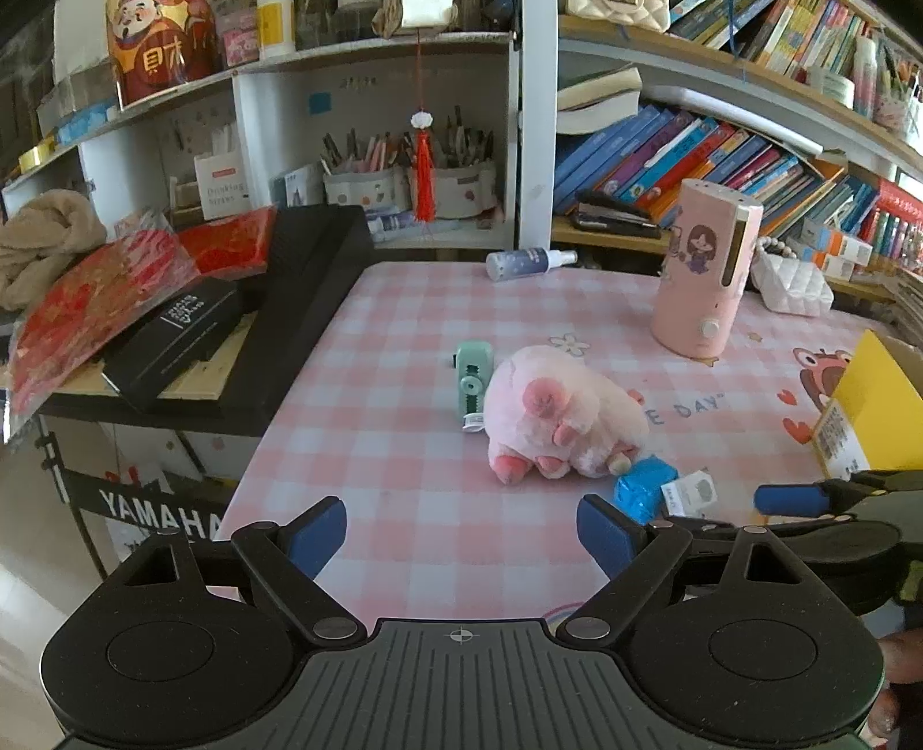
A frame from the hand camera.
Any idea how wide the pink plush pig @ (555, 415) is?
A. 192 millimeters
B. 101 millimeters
B
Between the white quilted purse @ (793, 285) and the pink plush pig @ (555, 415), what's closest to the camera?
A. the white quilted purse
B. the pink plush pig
B
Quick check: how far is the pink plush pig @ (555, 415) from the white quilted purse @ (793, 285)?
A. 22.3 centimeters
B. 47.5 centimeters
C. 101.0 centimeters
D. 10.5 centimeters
B
